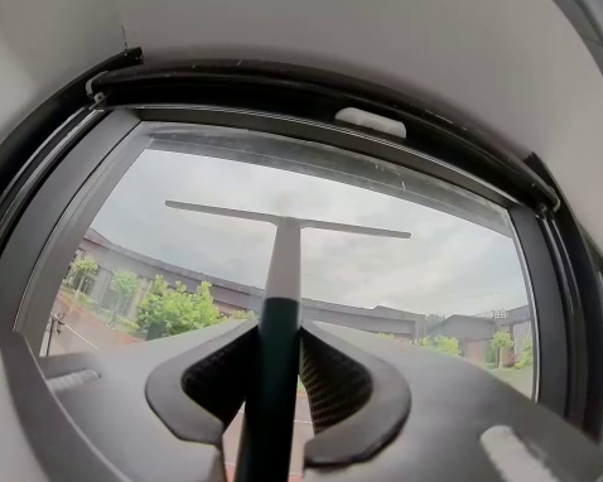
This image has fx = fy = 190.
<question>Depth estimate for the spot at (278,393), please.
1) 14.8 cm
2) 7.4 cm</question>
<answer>2</answer>
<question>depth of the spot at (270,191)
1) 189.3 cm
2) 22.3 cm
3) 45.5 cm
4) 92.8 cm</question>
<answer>2</answer>
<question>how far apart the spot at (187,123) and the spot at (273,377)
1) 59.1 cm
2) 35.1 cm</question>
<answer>2</answer>
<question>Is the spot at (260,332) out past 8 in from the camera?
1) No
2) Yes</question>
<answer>1</answer>
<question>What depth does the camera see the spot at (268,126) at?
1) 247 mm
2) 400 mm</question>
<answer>1</answer>
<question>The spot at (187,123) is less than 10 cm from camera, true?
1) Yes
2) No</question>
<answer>2</answer>
